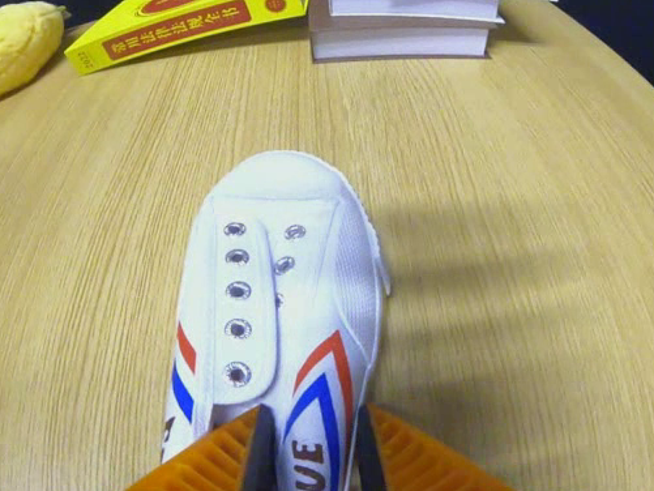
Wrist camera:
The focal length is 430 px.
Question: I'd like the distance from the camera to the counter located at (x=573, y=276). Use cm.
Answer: Close to 19.0 cm.

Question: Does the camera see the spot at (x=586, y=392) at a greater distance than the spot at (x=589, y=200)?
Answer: Nope

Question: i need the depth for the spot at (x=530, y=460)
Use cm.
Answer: Roughly 13.6 cm from the viewpoint.

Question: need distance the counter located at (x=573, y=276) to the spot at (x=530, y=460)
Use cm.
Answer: I get 10.5 cm.

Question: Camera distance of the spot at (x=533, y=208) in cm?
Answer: 22.2 cm, roughly.

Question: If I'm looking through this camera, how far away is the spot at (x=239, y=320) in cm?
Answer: I'd say 14.8 cm.

